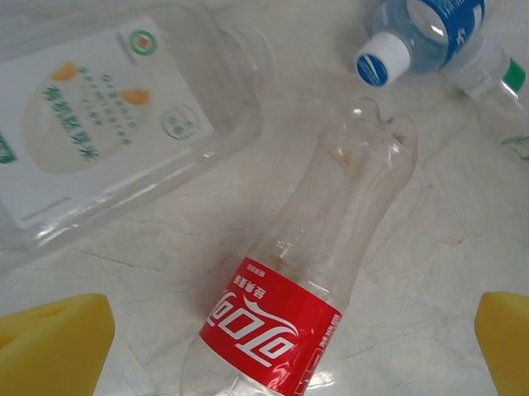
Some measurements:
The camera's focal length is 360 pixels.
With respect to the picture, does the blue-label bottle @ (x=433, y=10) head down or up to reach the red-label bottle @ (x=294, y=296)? down
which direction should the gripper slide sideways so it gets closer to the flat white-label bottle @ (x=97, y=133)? left
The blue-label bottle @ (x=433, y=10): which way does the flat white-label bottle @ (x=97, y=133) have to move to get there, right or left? right
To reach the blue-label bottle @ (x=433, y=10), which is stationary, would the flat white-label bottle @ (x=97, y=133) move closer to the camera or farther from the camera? farther
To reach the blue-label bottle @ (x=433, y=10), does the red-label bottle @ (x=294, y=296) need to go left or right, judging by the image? right
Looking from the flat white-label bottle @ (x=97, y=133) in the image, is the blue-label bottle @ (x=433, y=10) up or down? up
